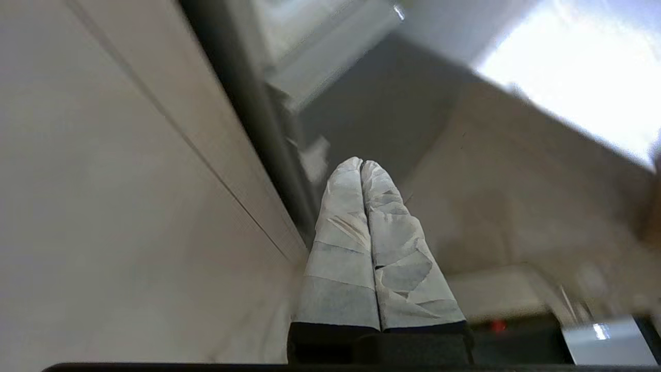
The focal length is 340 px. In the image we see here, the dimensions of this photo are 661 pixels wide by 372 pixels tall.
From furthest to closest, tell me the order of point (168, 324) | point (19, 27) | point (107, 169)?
1. point (168, 324)
2. point (107, 169)
3. point (19, 27)

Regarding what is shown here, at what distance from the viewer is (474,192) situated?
1.130 metres

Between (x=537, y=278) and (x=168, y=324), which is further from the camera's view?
(x=537, y=278)

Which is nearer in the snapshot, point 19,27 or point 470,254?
point 19,27

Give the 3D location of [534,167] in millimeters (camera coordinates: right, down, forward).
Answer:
(709, -77, 1166)

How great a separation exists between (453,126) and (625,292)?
0.736m

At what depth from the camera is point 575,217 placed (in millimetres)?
1107

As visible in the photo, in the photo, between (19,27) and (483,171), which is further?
(483,171)

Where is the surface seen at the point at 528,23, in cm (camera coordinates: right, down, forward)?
(80.6, -68.0, 136.6)

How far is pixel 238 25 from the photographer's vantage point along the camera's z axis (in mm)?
369

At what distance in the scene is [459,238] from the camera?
1.085 meters

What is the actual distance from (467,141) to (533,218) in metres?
0.337

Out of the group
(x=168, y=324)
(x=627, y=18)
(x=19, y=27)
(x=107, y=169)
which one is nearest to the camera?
(x=19, y=27)

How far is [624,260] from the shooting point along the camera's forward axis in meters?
1.063

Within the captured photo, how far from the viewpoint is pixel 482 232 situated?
1.090 metres

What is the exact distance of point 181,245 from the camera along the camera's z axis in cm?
56.2

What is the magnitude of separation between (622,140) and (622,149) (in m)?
0.034

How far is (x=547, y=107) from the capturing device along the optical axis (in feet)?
4.103

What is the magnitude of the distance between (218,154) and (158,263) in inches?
8.12

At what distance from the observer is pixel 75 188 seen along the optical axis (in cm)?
36.2

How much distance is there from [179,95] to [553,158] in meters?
1.241

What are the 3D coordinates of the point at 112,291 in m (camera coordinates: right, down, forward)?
(-0.323, 0.151, 0.492)

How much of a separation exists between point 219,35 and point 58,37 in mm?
164
